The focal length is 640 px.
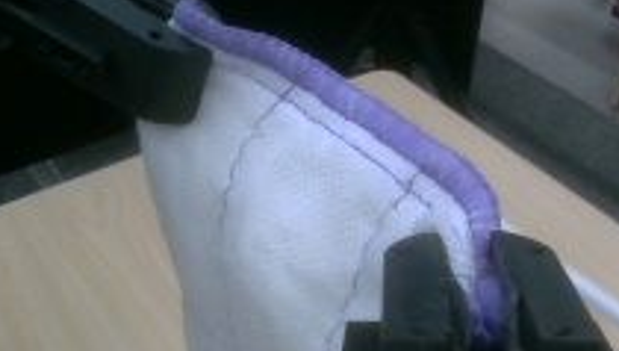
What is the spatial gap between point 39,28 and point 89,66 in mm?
12

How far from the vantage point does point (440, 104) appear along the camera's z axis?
2.226 ft

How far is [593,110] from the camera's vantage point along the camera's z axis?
67.72 inches

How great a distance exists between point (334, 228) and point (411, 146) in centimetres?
2.0

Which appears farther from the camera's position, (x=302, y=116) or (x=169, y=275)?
(x=169, y=275)

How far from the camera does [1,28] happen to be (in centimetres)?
15.1

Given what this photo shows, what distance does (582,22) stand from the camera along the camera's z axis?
211.5 centimetres

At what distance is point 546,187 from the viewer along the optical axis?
0.56 metres

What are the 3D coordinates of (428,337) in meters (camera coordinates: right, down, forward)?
(0.014, 0.019, 0.071)

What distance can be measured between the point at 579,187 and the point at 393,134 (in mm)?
1510

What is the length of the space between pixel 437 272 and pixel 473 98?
5.899 ft

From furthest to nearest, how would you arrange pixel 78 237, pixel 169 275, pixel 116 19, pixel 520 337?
pixel 78 237
pixel 169 275
pixel 116 19
pixel 520 337

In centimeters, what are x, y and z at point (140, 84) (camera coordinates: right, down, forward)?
(-3.7, -2.0, 15.2)

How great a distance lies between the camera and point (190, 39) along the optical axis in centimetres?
15.6

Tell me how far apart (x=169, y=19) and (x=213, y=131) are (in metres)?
0.04

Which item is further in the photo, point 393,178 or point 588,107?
point 588,107

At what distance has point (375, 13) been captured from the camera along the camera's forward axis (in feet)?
5.20

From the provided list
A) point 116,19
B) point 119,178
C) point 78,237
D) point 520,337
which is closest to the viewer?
point 520,337

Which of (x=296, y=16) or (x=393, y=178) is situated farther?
(x=296, y=16)

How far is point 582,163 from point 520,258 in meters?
1.60

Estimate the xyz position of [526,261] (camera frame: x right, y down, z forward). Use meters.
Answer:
(0.031, 0.012, 0.088)

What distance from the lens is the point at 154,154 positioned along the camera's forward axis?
0.16 meters

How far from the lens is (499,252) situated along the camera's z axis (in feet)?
0.30
